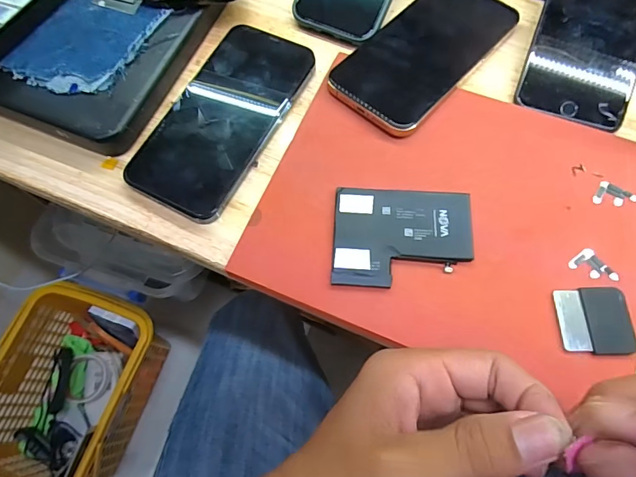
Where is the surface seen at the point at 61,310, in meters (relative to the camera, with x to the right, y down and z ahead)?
(-0.526, 0.149, 0.844)

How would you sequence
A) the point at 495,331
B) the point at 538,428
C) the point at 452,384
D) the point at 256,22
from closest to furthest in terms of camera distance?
the point at 538,428
the point at 452,384
the point at 495,331
the point at 256,22

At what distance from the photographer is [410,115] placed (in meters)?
0.289

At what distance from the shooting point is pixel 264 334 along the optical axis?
0.529 meters

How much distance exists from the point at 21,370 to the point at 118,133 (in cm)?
73.5

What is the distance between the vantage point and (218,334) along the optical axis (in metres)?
0.529

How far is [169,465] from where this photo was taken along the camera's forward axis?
0.412m

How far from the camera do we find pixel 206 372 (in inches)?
18.87

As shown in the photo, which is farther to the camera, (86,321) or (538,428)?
(86,321)

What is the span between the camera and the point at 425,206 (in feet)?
0.887

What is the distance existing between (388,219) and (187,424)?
12.89 inches

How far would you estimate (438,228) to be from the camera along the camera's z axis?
0.266 metres

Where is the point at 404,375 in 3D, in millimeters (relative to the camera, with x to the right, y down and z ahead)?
(36, 57, 170)

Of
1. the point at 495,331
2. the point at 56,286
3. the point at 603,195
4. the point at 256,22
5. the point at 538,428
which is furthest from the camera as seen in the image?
the point at 56,286

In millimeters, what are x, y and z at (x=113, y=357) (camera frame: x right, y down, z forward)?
(-416, 243, 839)

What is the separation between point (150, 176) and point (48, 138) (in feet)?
0.284

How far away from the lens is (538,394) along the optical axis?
0.161 m

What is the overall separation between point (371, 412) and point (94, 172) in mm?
254

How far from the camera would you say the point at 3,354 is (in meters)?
0.743

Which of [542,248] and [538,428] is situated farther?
[542,248]

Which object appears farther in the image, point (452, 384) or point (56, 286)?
point (56, 286)

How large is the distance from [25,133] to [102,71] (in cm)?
7.5

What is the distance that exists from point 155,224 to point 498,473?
0.792 ft
